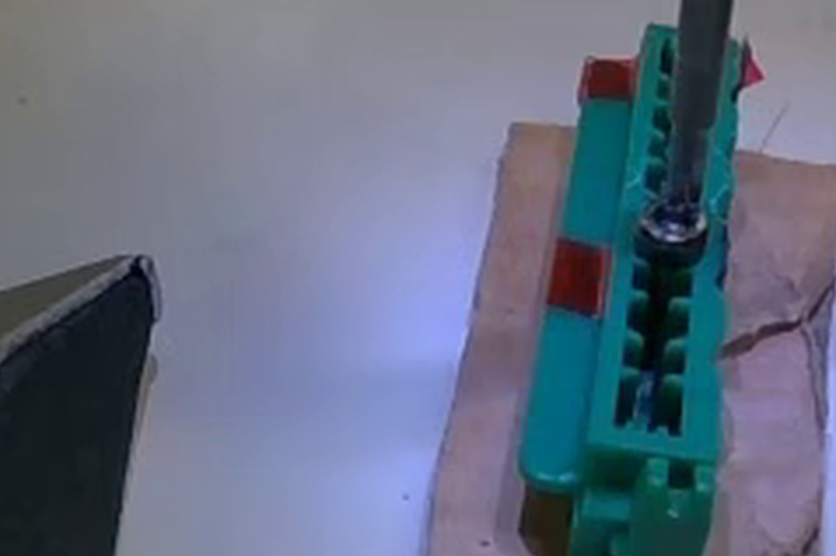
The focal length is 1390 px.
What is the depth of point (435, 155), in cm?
12.9
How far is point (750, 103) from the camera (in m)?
0.133
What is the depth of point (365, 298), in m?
0.116
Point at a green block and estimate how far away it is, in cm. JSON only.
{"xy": [620, 431], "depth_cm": 8.8}
